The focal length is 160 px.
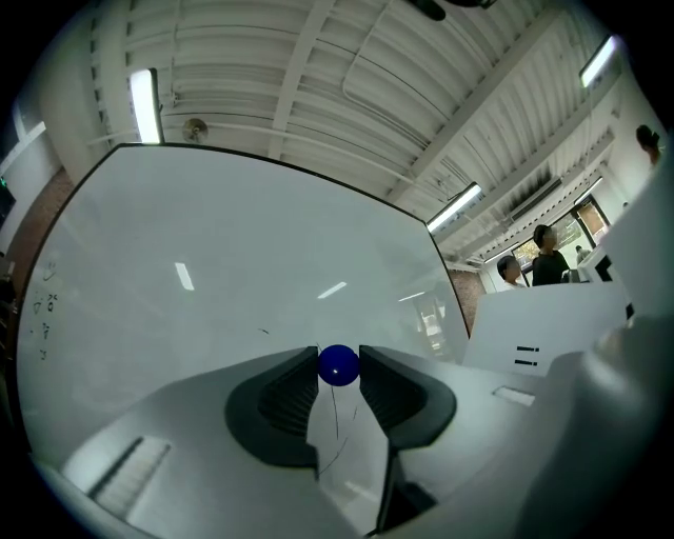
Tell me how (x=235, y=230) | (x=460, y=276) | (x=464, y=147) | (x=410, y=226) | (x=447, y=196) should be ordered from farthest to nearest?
(x=460, y=276), (x=447, y=196), (x=464, y=147), (x=410, y=226), (x=235, y=230)

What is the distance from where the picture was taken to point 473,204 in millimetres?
2001

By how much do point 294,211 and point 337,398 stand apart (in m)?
0.362

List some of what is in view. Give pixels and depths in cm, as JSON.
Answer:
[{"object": "magnet", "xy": [338, 363], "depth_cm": 9.2}]

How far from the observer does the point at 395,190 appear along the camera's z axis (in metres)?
1.762

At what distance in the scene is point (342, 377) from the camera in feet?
0.291

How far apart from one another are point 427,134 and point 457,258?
3225mm

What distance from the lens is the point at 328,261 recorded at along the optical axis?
31.4cm

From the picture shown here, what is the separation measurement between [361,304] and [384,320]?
0.066 m

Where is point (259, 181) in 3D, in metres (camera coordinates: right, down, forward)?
(-0.175, -0.205, 0.314)

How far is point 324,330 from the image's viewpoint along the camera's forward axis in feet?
0.829

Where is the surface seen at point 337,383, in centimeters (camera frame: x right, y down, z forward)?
(0.1, 7.1, 8.8)

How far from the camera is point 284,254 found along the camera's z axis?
0.274m

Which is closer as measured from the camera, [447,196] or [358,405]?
[358,405]

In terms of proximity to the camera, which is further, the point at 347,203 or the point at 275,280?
the point at 347,203

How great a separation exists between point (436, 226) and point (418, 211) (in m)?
0.446

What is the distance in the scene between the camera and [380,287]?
35.4 cm

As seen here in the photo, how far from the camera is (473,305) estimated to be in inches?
124.10
